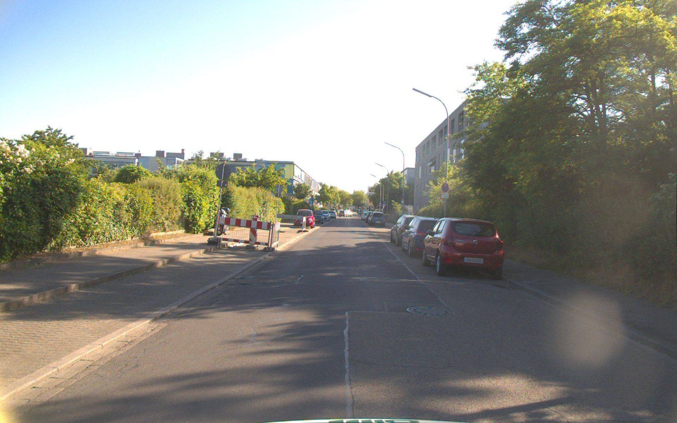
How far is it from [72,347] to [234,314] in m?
2.63

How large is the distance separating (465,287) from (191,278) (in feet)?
20.2

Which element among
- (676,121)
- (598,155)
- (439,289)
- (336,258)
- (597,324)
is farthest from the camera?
(336,258)

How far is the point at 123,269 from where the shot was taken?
1245cm

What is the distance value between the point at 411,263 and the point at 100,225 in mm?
9235

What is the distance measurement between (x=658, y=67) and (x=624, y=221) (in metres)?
10.2

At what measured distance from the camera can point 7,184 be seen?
1104 cm

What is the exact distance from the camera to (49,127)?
53.1 metres

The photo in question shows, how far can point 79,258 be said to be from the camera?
13736 mm

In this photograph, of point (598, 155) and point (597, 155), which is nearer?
point (597, 155)

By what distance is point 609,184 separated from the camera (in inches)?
642

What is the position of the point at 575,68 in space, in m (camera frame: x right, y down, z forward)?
(6.47, -3.71, 15.92)

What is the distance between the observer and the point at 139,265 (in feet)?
44.0

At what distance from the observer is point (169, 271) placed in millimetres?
13876

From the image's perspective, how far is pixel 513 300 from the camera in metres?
11.2

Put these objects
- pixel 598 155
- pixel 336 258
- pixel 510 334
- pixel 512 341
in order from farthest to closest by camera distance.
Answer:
pixel 336 258, pixel 598 155, pixel 510 334, pixel 512 341

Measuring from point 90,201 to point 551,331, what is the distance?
12.0m

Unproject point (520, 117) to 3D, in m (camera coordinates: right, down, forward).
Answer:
(5.46, -2.66, 17.59)

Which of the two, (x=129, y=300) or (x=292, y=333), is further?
(x=129, y=300)

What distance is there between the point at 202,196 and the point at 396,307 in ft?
57.4

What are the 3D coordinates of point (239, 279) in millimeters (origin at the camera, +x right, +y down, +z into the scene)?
(-2526, 1638, 13774)

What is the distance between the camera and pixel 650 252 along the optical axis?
11.5 m

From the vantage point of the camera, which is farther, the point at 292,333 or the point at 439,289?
the point at 439,289
